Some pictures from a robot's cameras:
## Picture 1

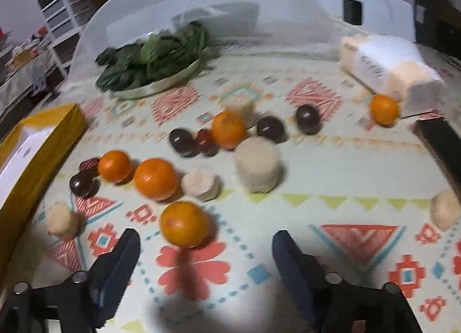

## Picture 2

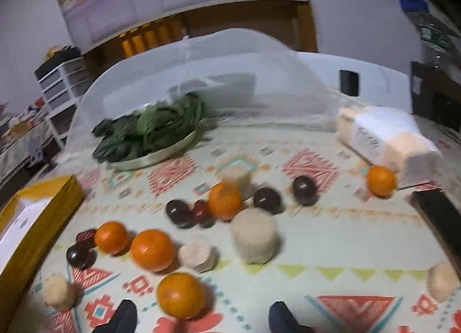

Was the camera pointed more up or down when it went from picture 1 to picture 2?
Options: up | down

up

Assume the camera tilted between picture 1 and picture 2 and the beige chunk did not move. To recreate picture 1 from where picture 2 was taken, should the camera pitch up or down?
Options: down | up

down

